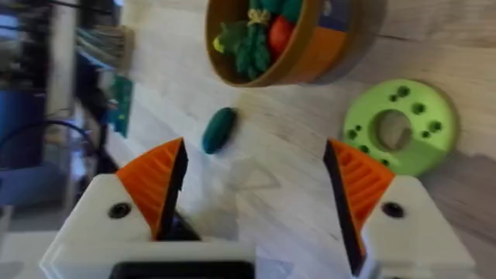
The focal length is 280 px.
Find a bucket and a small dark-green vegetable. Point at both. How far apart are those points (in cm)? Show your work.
Bucket: at (325, 46), depth: about 25.9 cm
Small dark-green vegetable: at (218, 129), depth: about 42.8 cm
Gap across the image: about 13.7 cm
Depth gap = 42.8 - 25.9 = 16.9 cm
Straight-line distance = sqrt(gap across the image^2 + depth gap^2) = sqrt(13.7^2 + 16.9^2) = 21.8 cm
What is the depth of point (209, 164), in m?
0.50
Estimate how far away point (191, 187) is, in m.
0.55
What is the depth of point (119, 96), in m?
0.85
